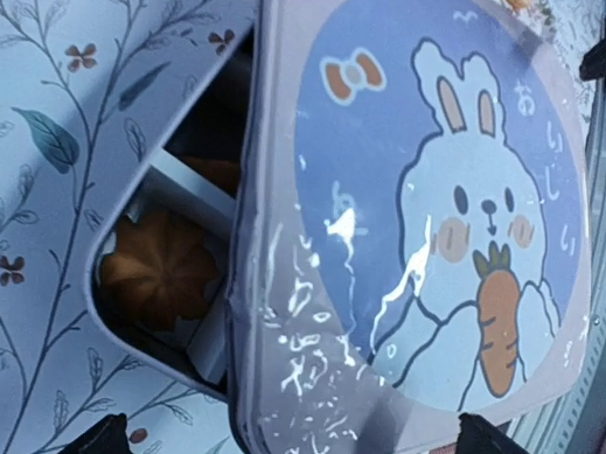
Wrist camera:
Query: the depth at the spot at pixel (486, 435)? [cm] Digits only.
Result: 7.7
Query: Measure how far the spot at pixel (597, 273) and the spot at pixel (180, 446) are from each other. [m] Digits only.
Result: 0.380
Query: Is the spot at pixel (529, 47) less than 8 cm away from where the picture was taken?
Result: No
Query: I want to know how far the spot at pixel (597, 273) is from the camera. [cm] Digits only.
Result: 31.2
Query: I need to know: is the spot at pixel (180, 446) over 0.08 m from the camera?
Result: Yes
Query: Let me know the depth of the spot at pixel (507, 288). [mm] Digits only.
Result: 132
